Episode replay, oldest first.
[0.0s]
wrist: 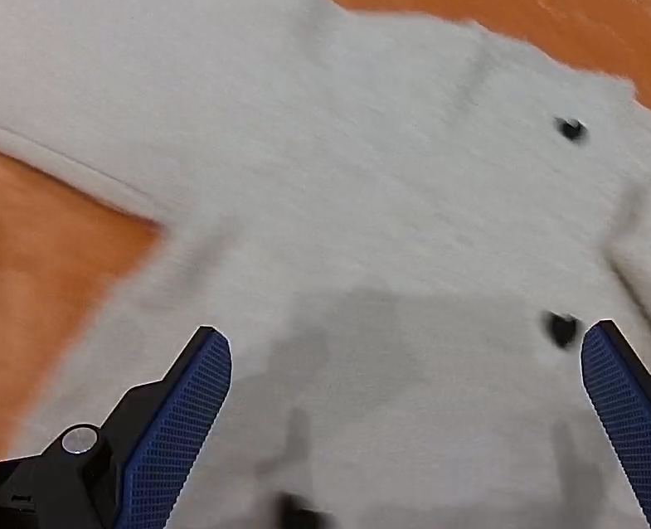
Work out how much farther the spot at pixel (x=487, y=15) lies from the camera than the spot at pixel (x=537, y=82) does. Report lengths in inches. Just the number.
2.8
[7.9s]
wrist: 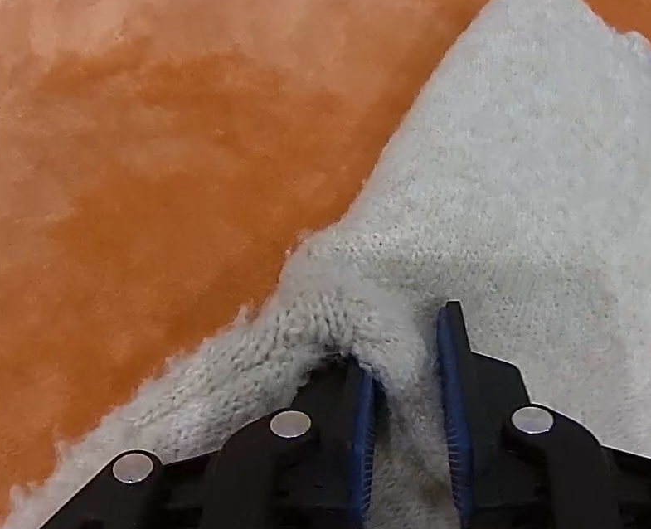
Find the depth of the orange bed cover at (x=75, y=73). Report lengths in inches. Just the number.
5.9
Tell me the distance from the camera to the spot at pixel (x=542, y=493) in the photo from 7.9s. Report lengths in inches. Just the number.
2.7
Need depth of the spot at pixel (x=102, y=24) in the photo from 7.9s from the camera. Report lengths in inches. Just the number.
6.4
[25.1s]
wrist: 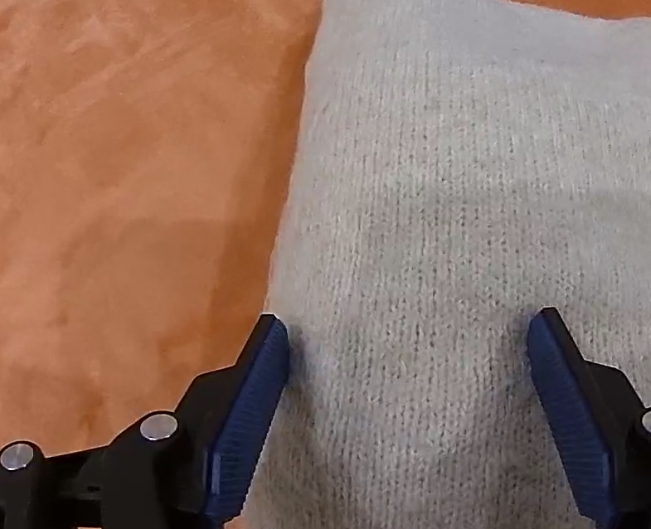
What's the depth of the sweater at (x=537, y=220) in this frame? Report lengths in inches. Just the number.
5.2
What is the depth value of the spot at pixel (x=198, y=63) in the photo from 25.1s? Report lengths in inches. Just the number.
10.5
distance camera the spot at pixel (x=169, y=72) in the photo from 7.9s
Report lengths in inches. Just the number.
6.2
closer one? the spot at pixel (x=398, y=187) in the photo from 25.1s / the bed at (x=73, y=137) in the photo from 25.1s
spot at pixel (x=398, y=187) in the photo from 25.1s
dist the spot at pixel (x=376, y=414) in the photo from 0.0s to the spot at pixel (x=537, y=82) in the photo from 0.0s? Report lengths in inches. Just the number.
9.1
